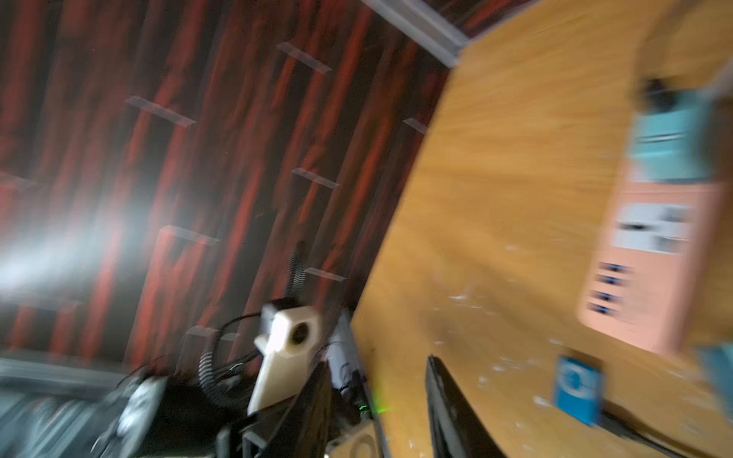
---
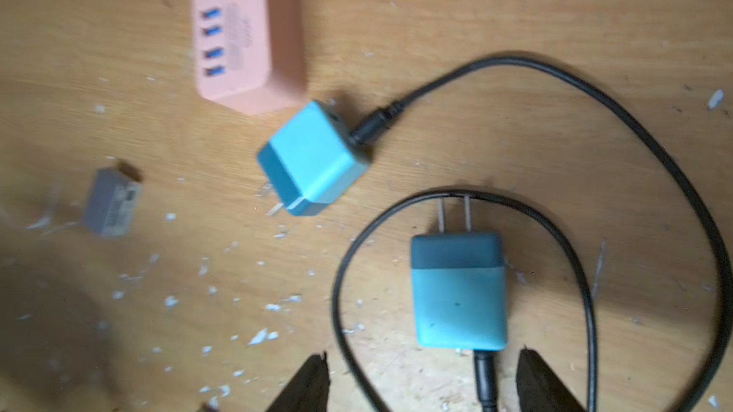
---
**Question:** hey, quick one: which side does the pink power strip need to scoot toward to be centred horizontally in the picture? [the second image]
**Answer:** right

